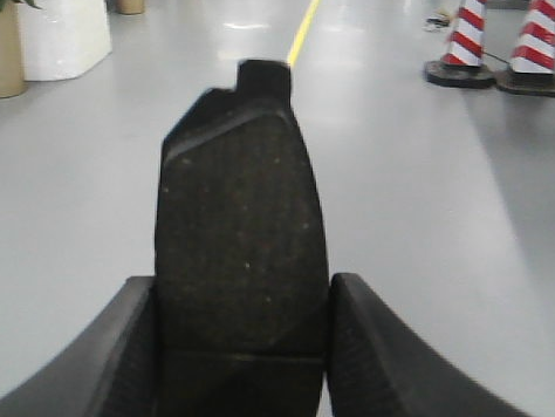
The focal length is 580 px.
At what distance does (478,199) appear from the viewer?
7.462 ft

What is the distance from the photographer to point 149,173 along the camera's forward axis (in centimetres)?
233.4

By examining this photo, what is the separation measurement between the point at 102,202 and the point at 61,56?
146.9cm

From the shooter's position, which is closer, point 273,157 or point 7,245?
point 273,157

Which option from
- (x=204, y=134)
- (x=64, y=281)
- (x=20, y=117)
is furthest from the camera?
(x=20, y=117)

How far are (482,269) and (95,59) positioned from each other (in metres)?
2.673

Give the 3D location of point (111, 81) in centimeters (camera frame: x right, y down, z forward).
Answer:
(-96.5, -74.0, 329.1)

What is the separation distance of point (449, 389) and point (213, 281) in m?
0.094

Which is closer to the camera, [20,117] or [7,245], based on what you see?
[7,245]

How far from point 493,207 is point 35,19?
2.498 m

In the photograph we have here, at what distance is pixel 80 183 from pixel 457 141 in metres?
1.694

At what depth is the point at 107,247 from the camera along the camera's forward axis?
1898 millimetres

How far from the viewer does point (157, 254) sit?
0.155 meters

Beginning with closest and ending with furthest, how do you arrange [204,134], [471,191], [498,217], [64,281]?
[204,134]
[64,281]
[498,217]
[471,191]

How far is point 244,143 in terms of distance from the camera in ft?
0.489

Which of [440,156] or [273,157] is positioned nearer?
[273,157]

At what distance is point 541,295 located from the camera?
70.77 inches

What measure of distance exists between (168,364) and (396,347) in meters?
0.066

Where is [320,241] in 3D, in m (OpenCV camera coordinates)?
(0.011, 0.009, 0.152)

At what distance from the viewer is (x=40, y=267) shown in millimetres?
1800

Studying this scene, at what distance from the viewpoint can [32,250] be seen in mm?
1876

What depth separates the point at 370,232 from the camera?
6.709 ft

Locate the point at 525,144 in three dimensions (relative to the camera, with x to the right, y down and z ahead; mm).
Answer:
(1127, -295, 2723)
